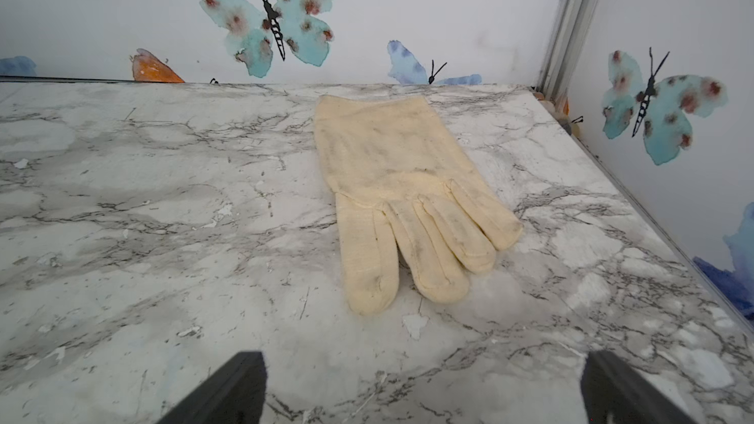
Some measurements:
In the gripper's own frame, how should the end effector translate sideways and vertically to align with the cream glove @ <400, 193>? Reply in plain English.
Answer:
You'd move 0.5 inches to the left and 1.6 inches down.
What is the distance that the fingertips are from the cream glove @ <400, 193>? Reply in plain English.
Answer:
Around 7.0 inches, I'd say.
